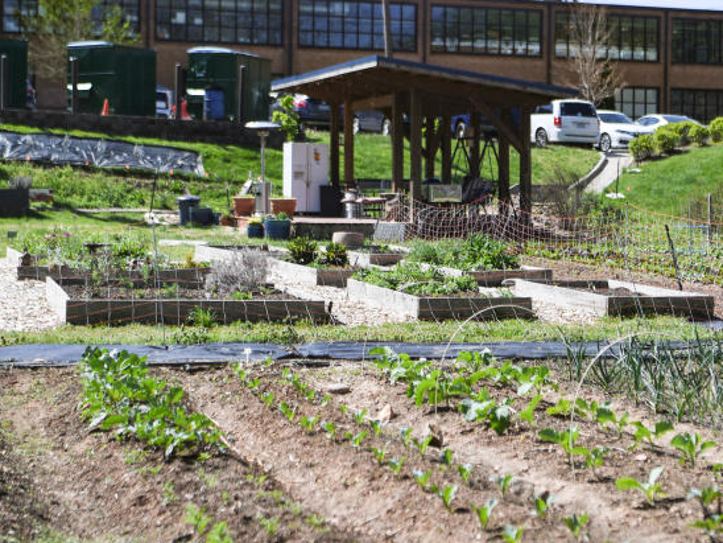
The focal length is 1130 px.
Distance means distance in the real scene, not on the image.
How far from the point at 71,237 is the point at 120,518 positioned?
13.9 metres

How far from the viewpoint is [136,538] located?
193 inches

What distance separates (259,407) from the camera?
718 cm

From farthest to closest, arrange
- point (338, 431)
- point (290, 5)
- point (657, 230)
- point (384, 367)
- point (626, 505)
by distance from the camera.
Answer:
1. point (290, 5)
2. point (657, 230)
3. point (384, 367)
4. point (338, 431)
5. point (626, 505)

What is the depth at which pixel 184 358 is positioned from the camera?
879cm

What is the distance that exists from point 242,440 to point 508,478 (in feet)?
7.33

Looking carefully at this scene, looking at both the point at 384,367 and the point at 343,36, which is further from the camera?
the point at 343,36

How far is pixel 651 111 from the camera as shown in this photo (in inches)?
2143

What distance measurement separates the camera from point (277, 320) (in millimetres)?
11247

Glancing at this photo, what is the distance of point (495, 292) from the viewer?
12.7m

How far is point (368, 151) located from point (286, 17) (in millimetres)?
16408

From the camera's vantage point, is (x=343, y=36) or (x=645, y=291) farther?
(x=343, y=36)

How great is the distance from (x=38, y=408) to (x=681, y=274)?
10988 mm

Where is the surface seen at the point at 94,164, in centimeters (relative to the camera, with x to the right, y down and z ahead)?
(-688, -275, 2960)

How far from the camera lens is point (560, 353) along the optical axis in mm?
8963

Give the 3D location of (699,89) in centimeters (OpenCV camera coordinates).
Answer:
(1648, -887, 5472)

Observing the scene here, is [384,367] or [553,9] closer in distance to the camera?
[384,367]

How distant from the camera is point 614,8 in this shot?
173 ft

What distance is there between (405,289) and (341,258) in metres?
3.23

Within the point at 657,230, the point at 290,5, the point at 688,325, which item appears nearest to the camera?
the point at 688,325

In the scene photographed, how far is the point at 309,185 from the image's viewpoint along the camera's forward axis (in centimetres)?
2613

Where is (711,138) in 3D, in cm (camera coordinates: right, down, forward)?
(1103, -420, 3536)

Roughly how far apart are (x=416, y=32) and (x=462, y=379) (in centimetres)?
4642
